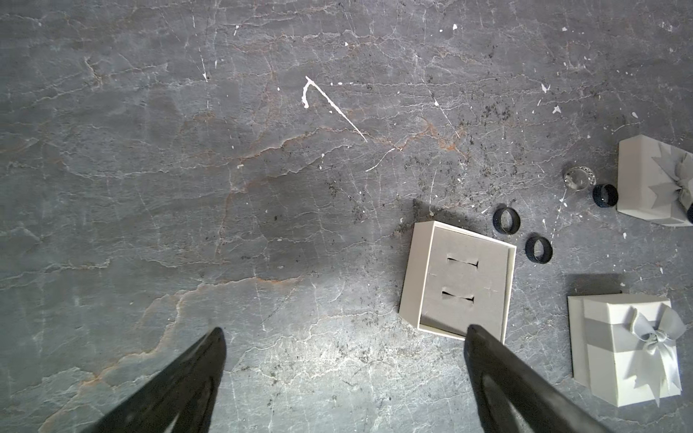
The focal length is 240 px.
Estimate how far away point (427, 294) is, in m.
0.180
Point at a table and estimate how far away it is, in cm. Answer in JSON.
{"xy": [187, 187], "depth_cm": 17.4}
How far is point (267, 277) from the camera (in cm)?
17.8
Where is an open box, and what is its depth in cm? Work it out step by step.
Pixel: (458, 278)
Opposite edges: (405, 272), (511, 292)
Span in the image = sqrt((511 - 405)**2 + (292 - 272)**2) = 108 px
Physical span ~ 7.9 cm
Distance = focal length * physical span / span in the image = 240 * 7.9 / 108 = 17.6 cm
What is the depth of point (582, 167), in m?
0.230
